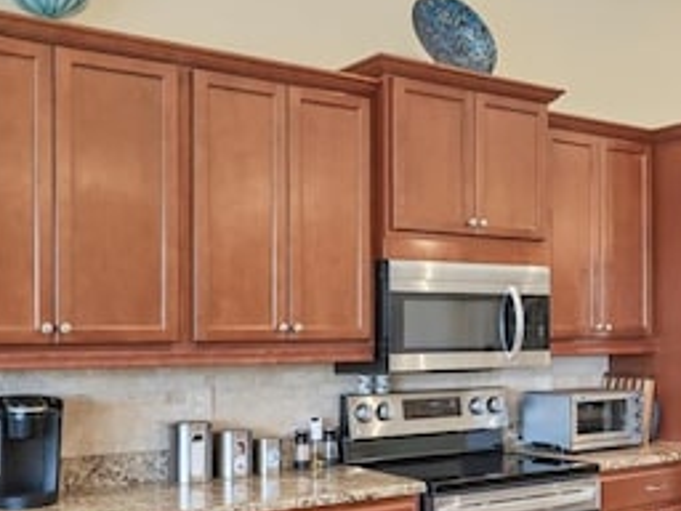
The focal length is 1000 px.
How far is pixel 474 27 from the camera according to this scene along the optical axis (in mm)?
3967

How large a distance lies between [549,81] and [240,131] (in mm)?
1678

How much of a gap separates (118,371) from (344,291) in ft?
2.52

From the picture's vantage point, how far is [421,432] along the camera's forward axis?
3.83m

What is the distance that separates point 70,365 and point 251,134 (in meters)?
0.90

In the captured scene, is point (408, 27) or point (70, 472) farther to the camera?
point (408, 27)

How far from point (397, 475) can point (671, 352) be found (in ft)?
4.83

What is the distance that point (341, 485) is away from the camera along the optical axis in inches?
126

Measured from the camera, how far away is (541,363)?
3.80 meters

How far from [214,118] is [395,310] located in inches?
34.4

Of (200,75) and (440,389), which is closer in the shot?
(200,75)

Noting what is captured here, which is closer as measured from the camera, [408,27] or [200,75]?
[200,75]

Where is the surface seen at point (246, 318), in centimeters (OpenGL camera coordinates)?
(-29, -20, -326)

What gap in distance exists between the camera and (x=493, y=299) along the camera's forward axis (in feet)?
12.2

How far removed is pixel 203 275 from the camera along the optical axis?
320cm

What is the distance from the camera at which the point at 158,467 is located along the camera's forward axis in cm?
342

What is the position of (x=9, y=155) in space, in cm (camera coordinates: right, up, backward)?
(-89, 27, -296)

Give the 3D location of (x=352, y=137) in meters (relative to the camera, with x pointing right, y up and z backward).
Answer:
(0.05, 0.40, -3.50)

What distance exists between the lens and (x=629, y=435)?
401 cm

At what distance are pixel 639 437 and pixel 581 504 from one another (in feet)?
2.18

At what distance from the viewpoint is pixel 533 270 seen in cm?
381
